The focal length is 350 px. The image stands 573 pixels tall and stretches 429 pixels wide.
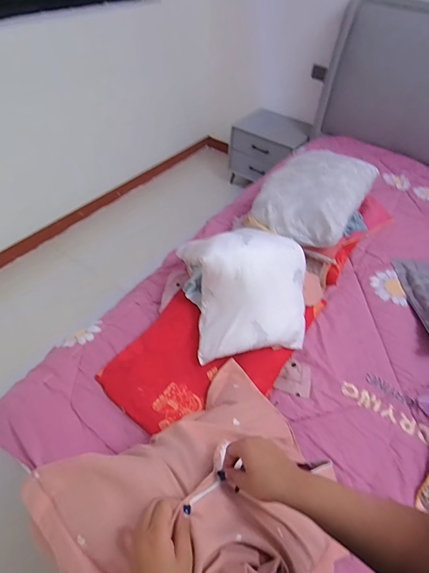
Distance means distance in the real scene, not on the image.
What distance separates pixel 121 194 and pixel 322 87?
4.530 feet

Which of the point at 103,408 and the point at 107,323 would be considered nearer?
the point at 103,408

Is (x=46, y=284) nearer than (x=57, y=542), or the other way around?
(x=57, y=542)

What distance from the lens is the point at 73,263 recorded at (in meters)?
2.036

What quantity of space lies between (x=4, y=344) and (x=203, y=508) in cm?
169.9

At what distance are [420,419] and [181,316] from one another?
0.696 meters

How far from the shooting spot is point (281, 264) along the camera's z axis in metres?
0.977

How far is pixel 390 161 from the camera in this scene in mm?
1796

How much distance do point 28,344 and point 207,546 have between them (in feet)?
5.714

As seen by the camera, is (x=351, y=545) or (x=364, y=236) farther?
(x=364, y=236)

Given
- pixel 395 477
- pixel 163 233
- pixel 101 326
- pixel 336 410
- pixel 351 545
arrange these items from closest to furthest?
pixel 351 545 → pixel 395 477 → pixel 336 410 → pixel 101 326 → pixel 163 233

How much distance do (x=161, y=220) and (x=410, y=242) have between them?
4.714 ft

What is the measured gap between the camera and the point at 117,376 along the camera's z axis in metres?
0.911

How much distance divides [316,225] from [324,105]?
1257mm

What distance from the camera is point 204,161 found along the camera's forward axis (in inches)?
94.39

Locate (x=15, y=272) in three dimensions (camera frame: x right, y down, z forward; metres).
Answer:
(-1.055, -0.079, 1.886)

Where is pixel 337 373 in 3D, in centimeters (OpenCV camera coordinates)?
(35.2, 24.7, 98.8)

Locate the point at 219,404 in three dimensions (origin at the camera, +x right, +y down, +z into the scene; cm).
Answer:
(1.3, 27.9, 83.9)

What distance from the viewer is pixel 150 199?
7.228 ft

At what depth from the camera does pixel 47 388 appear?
92.6 centimetres

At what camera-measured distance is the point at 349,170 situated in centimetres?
121.8

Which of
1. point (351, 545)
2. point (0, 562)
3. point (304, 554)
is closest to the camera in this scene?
point (351, 545)

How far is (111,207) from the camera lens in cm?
215.9
